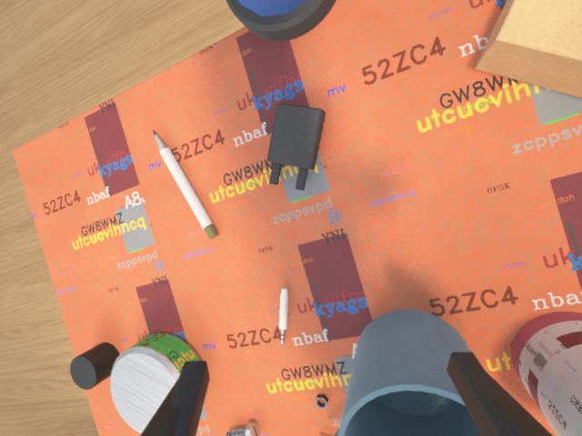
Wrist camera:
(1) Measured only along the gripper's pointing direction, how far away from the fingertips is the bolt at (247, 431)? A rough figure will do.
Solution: approx. 10 centimeters
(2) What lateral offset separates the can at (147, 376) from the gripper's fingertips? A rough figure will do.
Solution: 13 centimeters to the left
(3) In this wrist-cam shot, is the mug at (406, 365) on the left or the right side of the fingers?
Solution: right
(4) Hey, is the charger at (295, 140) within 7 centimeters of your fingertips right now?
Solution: no
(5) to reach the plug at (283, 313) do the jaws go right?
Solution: no
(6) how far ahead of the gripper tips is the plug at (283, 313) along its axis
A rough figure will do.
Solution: approx. 13 centimeters
